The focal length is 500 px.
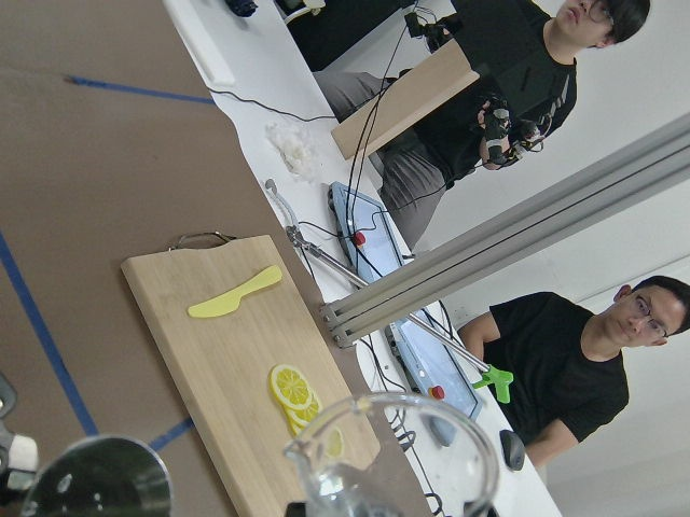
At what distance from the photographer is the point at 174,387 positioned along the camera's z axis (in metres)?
0.490

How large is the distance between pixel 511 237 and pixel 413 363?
527mm

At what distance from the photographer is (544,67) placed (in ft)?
3.650

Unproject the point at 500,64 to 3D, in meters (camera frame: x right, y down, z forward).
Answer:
(0.356, -0.446, 1.151)

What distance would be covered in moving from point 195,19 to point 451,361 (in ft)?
3.150

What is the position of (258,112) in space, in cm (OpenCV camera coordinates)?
(-19.4, -31.8, 109.9)

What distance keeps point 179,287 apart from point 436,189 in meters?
1.208

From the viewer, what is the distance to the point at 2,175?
454 mm

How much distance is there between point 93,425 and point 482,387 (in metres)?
1.135

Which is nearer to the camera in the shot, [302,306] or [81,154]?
[81,154]

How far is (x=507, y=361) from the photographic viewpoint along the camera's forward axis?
163.9 centimetres

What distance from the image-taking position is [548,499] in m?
1.343

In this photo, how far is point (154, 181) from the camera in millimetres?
602

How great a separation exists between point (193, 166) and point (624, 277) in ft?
7.289

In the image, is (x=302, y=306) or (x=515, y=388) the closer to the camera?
(x=302, y=306)

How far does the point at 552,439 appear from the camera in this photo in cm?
153.9

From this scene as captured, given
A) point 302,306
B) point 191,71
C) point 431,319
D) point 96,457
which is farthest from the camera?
point 431,319

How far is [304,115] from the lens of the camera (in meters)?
1.286

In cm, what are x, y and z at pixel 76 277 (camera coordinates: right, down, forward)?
(-25.1, 1.9, 46.3)

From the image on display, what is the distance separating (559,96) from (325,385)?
86.7 cm

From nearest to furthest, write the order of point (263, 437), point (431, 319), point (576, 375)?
point (263, 437)
point (431, 319)
point (576, 375)

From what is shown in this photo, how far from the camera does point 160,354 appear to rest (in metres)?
0.494
